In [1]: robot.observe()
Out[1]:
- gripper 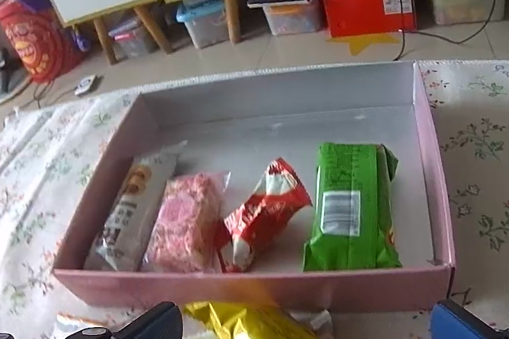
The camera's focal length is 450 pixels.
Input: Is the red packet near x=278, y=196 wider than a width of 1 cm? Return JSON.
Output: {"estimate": true}
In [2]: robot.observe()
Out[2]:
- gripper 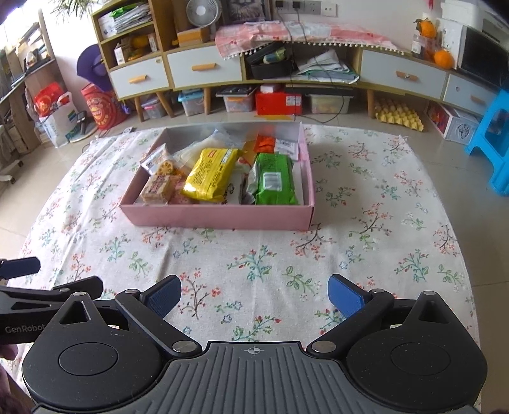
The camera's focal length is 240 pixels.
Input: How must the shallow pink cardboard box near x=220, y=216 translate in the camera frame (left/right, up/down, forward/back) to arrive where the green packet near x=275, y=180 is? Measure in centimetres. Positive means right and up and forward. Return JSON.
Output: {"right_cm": 6.6, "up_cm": 4.4, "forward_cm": 0.4}
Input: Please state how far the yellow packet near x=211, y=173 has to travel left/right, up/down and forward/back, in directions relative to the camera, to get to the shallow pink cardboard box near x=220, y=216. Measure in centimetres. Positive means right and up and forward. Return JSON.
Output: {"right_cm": 1.1, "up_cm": -5.2, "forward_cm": -0.2}
